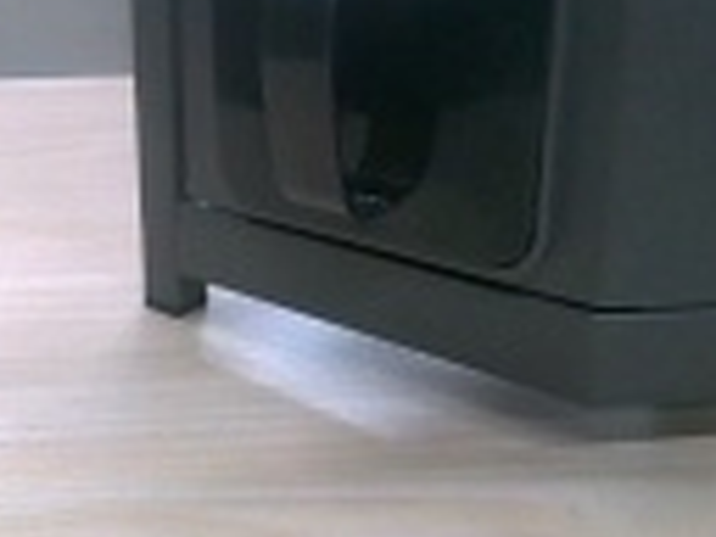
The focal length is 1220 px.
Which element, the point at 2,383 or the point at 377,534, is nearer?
the point at 377,534

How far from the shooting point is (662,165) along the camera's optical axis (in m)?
0.28

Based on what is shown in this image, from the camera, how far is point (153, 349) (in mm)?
354

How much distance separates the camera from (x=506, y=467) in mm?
300

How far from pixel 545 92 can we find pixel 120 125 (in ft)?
1.17

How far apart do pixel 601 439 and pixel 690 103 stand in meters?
0.09

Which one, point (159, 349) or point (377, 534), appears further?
point (159, 349)

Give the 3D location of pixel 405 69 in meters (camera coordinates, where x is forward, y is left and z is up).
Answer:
(0.295, -0.011, 0.048)

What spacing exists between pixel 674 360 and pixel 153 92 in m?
0.16

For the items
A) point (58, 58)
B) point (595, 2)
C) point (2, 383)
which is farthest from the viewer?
point (58, 58)

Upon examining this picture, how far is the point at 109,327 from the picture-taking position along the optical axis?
368 millimetres

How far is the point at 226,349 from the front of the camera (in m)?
0.36

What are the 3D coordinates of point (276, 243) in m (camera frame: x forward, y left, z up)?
(0.340, 0.023, 0.007)

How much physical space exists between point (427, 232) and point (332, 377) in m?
0.06

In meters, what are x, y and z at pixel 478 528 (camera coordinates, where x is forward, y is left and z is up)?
(0.274, -0.025, -0.056)

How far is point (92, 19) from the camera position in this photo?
1.57 m

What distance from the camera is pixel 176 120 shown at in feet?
1.13

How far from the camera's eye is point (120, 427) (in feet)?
1.01

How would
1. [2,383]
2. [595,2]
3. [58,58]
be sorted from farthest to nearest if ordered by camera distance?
[58,58]
[2,383]
[595,2]

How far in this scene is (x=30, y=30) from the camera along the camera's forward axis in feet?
5.10

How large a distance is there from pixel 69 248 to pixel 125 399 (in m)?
0.12
